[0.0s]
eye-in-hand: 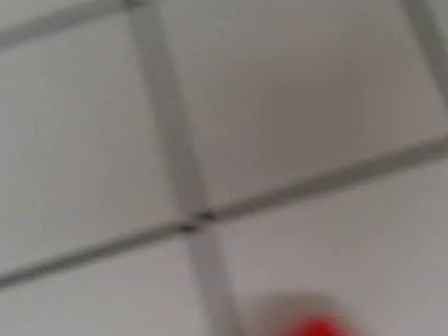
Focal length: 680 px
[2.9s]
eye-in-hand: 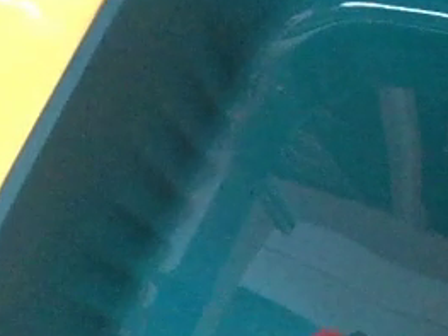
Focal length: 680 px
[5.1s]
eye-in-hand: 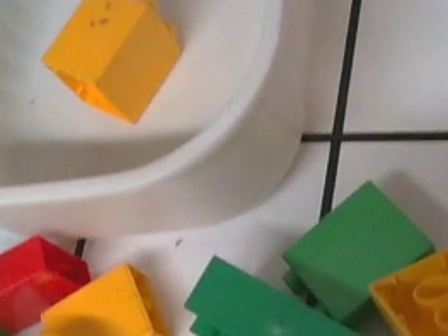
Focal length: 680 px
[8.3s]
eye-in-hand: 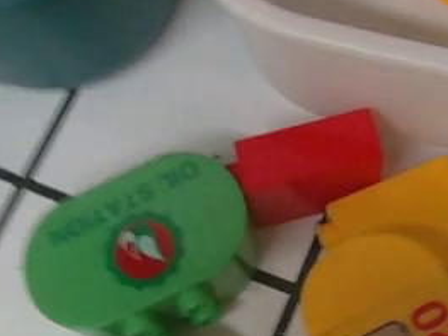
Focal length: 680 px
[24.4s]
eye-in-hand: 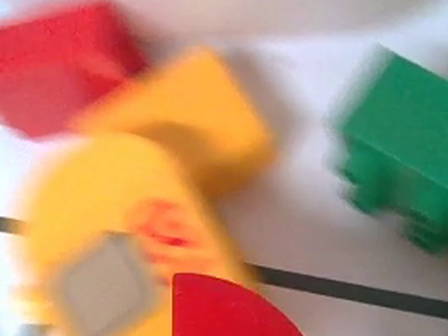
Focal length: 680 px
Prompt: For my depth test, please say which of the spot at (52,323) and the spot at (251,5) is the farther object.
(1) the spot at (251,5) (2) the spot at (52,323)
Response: 1

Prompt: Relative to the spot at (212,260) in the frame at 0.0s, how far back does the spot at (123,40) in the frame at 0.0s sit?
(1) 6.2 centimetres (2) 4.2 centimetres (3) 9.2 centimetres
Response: 2

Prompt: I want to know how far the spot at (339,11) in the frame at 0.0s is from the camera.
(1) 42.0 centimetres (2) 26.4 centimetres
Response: 2

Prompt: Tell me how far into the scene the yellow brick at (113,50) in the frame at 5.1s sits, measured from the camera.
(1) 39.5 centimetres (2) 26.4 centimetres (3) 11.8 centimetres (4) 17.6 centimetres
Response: 2

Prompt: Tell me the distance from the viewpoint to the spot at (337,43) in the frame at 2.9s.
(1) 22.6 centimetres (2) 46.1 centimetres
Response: 1

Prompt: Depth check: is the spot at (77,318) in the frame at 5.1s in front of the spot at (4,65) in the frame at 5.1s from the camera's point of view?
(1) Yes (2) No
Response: 1

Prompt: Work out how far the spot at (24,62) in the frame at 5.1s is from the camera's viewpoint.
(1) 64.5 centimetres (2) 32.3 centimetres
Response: 2

